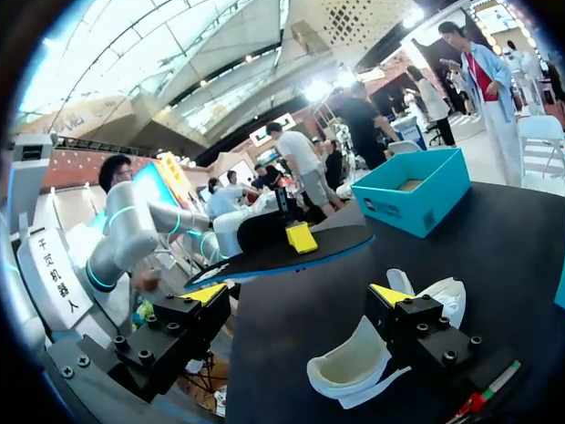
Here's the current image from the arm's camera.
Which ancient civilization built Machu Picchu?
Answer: The Inca
Check the photo: how much farther is the spot at pixel <179, 75> than the shoe near <376, 355>? In centimetres, please. Round it. Tell me briefly.
Answer: 324 cm more distance.
How far is the shoe near <376, 355> away from the spot near <285, 253>? In centimetres, please. Round it. Tell me briefly.
Answer: ~20 cm
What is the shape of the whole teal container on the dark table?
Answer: Rectangular, like a box
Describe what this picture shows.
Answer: A wide-angle view shows a black gripper with yellow tips over a dark table holding white objects and a teal box, with white robot arms and people in a bright hall behind.
Does the spot at pixel <430, 274> lie farther from the camera than the spot near <285, 253>?
Answer: yes
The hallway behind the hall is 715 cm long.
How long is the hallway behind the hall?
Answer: The hallway is 715 cm long.
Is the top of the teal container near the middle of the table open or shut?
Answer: Open
